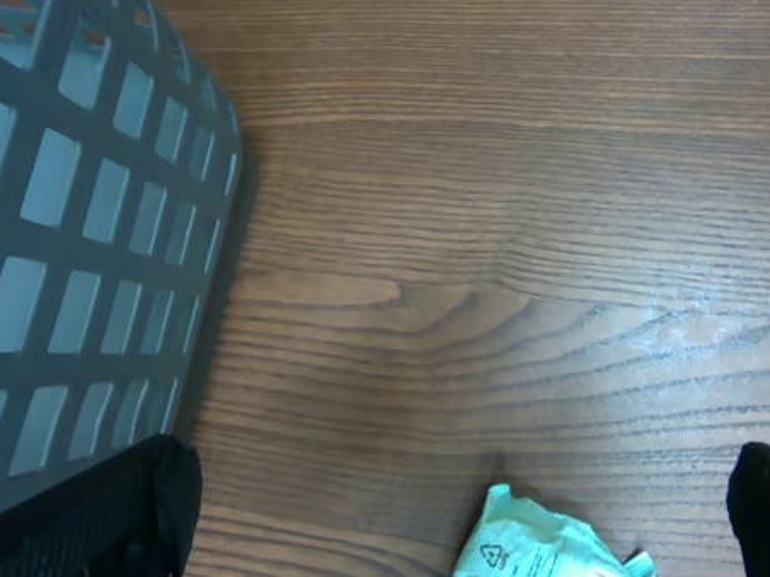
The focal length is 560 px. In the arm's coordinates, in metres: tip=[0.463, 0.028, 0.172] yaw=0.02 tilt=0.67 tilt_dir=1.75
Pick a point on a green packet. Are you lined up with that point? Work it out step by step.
Green packet: pixel (528, 542)
Going straight down, the gripper lands at: (500, 414)
Error right in the picture ≈ 0.013 m
Error up in the picture ≈ -0.051 m
Picture right, in the arm's axes = (cos(yaw), sin(yaw)) = (cos(0.02), sin(0.02)) = (1.000, 0.020)
Picture up, in the arm's axes = (-sin(yaw), cos(yaw)) = (-0.020, 1.000)
Move = error right * picture right + error up * picture up = 0.013 * (1.000, 0.020) + (-0.051) * (-0.020, 1.000) = (0.014, -0.051) m
Target = tip + move = (0.463, 0.028) + (0.014, -0.051) = (0.477, -0.023) m
Distance to move = sqrt(0.014^2 + (-0.051)^2) = 0.053 m
Lined up (within 0.02 m)? 0.053 >= 0.02, so no
